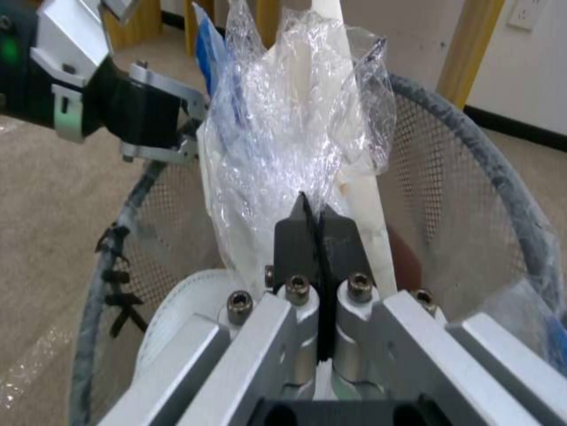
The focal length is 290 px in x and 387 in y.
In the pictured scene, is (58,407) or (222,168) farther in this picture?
(58,407)

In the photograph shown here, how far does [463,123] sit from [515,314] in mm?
80

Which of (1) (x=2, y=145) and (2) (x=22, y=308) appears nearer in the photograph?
(2) (x=22, y=308)

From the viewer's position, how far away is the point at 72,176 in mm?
678

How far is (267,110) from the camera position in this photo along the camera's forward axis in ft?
0.501

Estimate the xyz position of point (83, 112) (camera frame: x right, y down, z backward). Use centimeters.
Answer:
(-10.8, -4.1, -15.5)

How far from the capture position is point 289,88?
153mm

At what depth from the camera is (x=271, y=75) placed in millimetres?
155

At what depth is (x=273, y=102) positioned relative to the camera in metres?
0.153

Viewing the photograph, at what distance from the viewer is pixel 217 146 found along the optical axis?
154 millimetres

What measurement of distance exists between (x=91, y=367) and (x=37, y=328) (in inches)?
15.83

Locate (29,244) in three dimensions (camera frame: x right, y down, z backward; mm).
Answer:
(-478, 43, -537)

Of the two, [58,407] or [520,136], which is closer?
[58,407]

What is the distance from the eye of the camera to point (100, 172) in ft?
2.288

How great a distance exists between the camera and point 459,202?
16.6 centimetres

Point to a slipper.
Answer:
(183, 313)

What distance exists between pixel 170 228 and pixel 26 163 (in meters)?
0.724

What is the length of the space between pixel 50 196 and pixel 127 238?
0.603 meters
